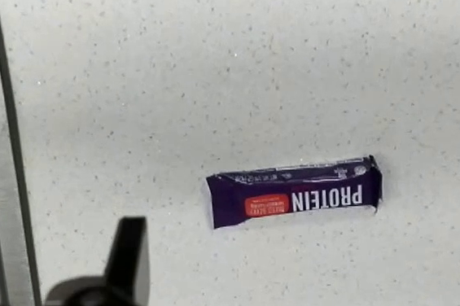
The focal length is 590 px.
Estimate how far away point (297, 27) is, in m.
0.444
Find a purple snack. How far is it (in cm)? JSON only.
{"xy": [275, 190], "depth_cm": 47.8}
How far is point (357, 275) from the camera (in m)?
0.532
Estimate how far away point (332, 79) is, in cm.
46.0
